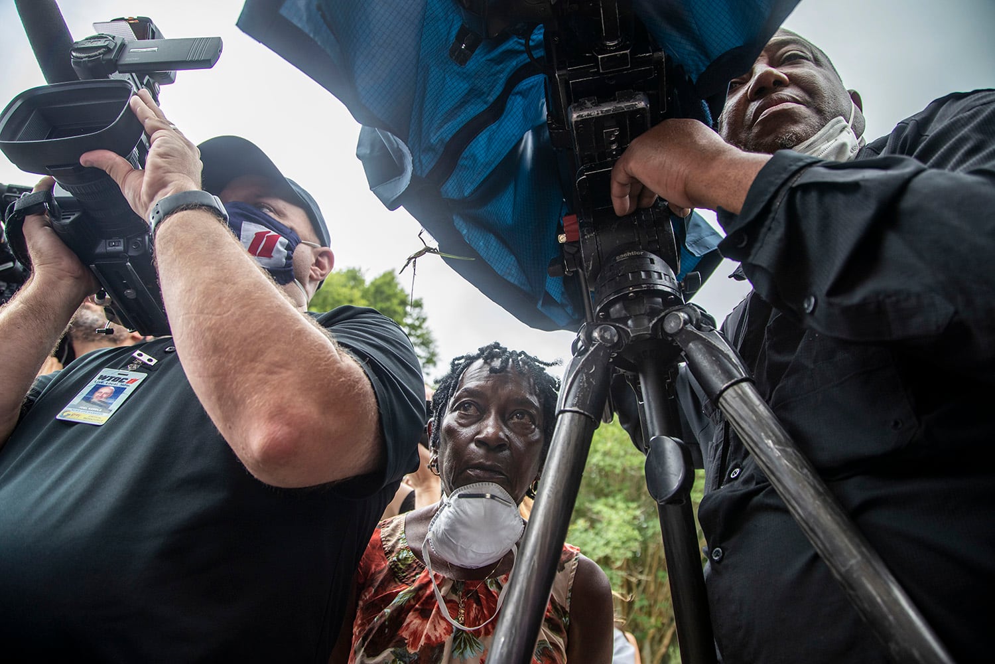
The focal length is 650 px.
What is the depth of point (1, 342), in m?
0.631
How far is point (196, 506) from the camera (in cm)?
55.0
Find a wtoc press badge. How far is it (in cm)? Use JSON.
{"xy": [101, 396], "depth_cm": 66.2}
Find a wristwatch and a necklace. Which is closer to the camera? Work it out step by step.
Wristwatch: pixel (185, 205), depth ≈ 57.2 cm
Necklace: pixel (465, 592), depth ≈ 83.8 cm
Comparison: 57.2 < 83.8
Closer to the camera: wristwatch
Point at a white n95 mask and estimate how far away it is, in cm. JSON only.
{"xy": [471, 536], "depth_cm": 76.6}
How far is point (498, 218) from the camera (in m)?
0.675
